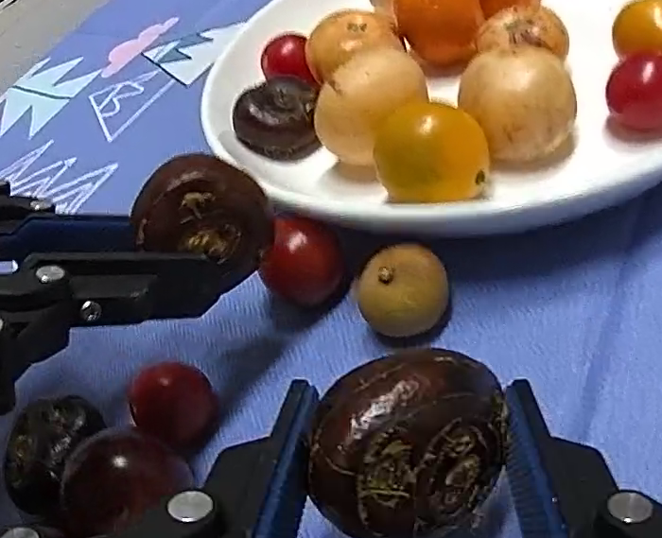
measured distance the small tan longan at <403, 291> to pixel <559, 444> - 0.083 metres.
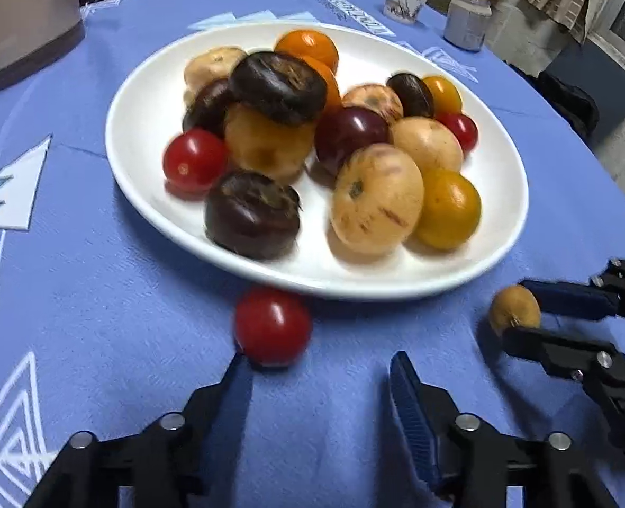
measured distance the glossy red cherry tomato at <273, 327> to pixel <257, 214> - 0.041 metres.
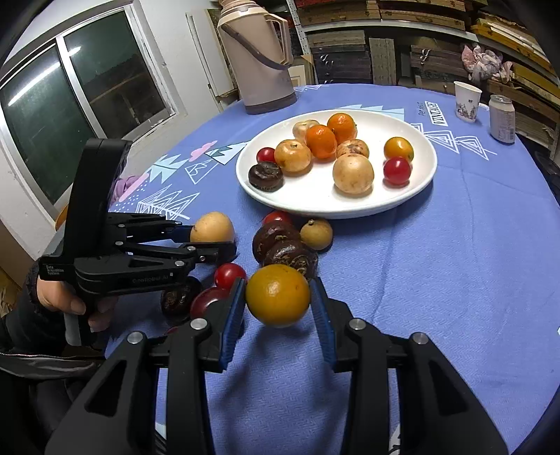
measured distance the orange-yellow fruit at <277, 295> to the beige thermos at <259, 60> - 0.547 metres.
